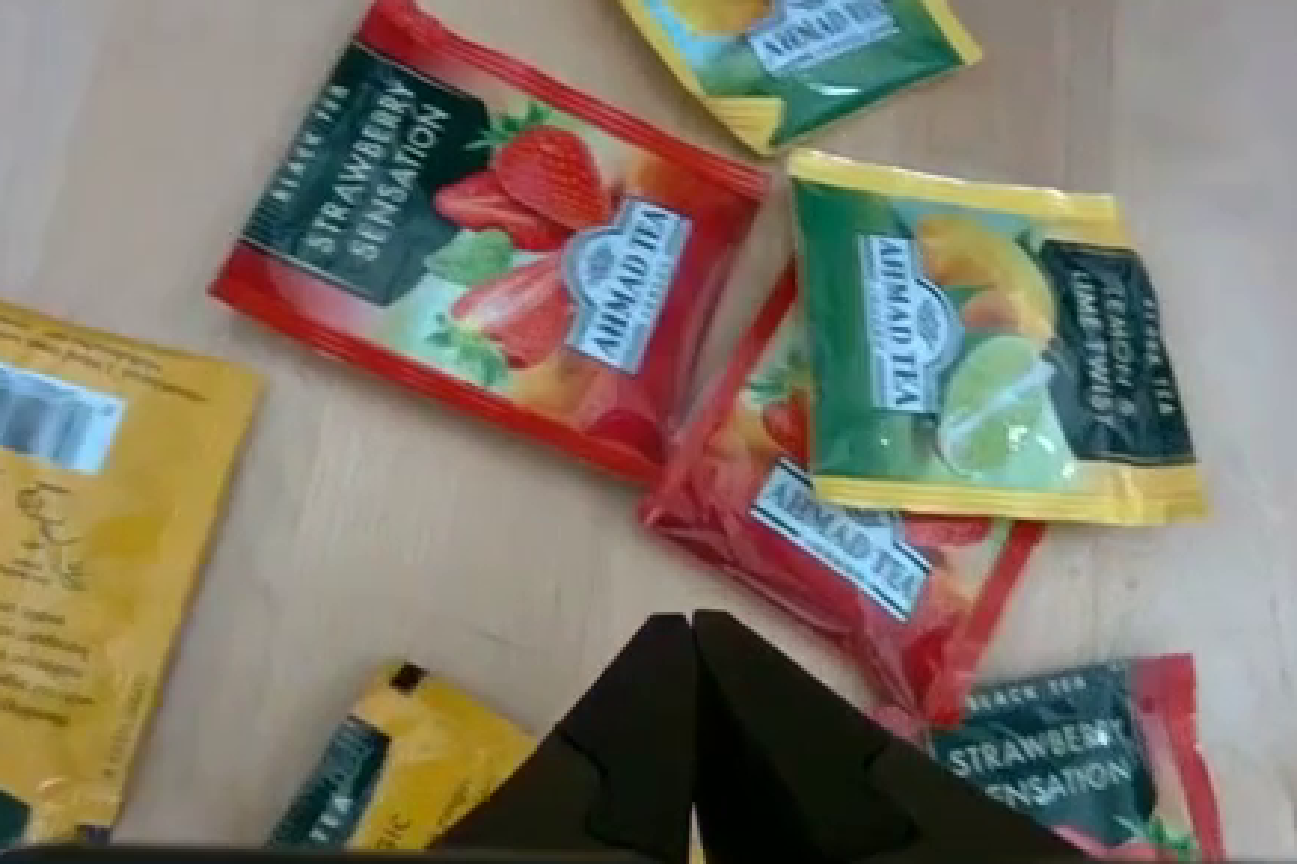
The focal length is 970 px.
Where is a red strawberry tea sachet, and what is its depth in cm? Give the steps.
Location: (491, 241)
Edges: (294, 137), (699, 343)
Size in the image = √((699 − 294)² + (343 − 137)²) = 454 px
Physical size ≈ 7.4 cm
Distance = focal length × physical size / size in the image = 970 × 7.4 / 454 = 15.8 cm
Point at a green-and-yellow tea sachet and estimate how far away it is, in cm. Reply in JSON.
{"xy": [998, 411], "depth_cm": 16.5}
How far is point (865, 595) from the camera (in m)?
0.159
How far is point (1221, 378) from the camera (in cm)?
19.0
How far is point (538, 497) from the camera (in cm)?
15.5
